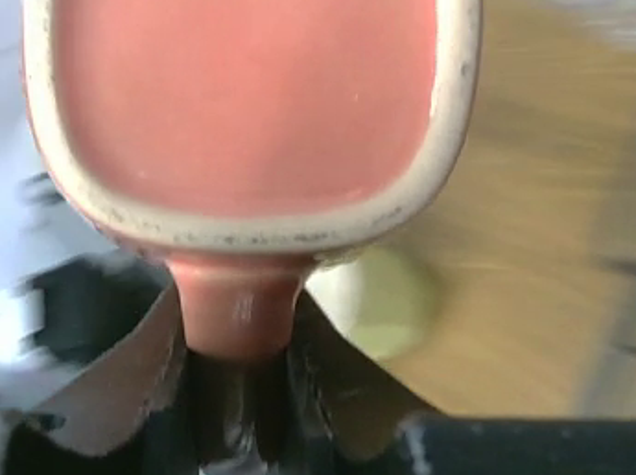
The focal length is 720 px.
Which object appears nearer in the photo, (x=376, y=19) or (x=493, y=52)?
(x=376, y=19)

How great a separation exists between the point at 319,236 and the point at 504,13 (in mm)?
488

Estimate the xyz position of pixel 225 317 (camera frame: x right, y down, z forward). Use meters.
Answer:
(-0.013, 0.011, 0.098)

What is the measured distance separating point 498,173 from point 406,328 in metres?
0.124

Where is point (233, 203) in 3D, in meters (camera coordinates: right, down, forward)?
(-0.010, -0.004, 0.085)

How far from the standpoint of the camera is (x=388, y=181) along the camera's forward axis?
3.43 inches

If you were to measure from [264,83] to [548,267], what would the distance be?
1.350 ft

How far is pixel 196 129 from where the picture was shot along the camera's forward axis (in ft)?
0.277

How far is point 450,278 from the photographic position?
0.506 metres

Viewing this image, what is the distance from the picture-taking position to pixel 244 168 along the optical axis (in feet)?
0.280

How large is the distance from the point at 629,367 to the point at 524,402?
65 millimetres

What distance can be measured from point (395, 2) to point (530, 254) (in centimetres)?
41.2

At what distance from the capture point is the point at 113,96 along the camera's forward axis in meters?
0.083

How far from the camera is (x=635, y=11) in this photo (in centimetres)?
47.0

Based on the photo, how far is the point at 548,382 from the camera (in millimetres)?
450

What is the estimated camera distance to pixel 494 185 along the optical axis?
0.502 meters

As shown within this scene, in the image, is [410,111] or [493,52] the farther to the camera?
[493,52]

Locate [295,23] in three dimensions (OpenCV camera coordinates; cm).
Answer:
(-0.3, -2.5, 8.5)

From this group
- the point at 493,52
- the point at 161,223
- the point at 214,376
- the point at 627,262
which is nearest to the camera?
the point at 161,223

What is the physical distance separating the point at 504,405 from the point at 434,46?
41.2 cm

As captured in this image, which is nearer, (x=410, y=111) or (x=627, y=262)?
(x=410, y=111)

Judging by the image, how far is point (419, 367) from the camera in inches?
19.90

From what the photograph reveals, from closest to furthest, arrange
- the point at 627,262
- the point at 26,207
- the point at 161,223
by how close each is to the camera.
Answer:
the point at 161,223
the point at 627,262
the point at 26,207
